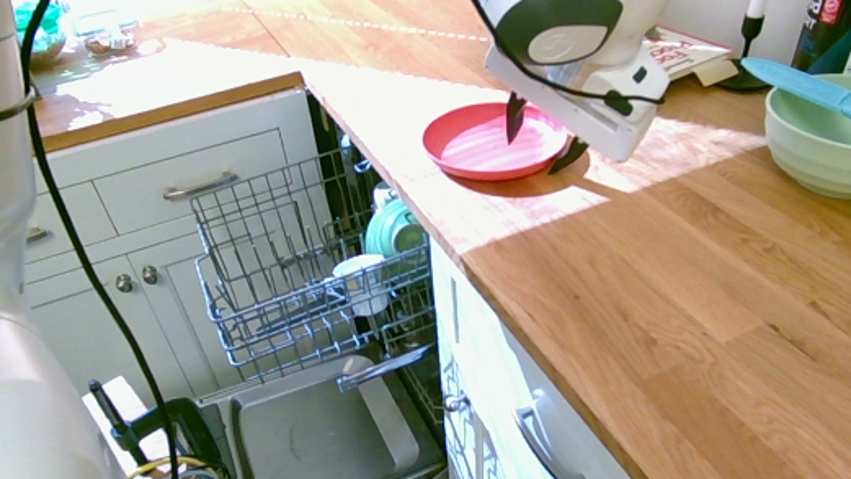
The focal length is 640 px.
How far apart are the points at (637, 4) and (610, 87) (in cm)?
9.4
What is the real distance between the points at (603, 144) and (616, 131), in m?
0.027
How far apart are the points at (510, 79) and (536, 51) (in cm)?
18.5
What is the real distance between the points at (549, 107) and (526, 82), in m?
0.038
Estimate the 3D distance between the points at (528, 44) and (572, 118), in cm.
18.9
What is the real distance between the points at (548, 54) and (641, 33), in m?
0.106
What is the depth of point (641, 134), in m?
0.665
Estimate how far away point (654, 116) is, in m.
0.671
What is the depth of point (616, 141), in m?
0.693
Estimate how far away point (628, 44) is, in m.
0.601
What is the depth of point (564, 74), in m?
0.643
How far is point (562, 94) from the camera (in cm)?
69.8
